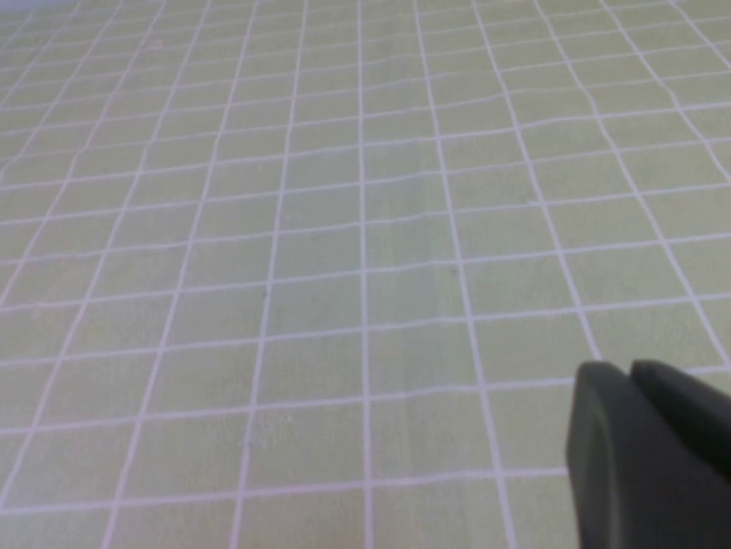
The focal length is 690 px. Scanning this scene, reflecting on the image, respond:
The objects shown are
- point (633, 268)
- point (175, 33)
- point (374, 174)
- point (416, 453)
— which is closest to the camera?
point (416, 453)

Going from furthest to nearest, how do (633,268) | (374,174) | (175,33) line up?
(175,33), (374,174), (633,268)

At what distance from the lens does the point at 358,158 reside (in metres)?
0.480

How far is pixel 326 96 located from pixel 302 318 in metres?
0.251

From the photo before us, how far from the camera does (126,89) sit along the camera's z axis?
0.606 m

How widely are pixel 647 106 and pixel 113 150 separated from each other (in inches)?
15.29

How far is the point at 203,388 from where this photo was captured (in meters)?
0.339

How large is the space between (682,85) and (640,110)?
0.047 meters

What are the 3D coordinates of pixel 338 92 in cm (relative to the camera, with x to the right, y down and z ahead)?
(-2.0, -15.8, 55.7)

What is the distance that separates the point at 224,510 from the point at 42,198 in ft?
0.992

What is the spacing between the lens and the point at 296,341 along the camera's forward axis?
355 mm

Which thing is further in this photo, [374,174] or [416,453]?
[374,174]

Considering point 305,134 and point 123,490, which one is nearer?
point 123,490

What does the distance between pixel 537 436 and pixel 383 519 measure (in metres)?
0.075

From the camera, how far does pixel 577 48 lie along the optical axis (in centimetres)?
56.3

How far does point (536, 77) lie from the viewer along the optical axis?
53.7 cm

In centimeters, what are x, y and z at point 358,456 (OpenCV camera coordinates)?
(-0.2, 7.2, 30.0)

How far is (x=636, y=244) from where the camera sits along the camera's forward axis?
38.0 centimetres

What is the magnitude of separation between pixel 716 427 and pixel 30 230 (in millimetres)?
458

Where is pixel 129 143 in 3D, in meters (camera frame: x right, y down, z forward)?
(-0.178, -0.111, 0.533)

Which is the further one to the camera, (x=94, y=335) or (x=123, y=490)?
(x=94, y=335)

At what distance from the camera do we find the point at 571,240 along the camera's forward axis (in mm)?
389

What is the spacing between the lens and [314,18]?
2.216 feet
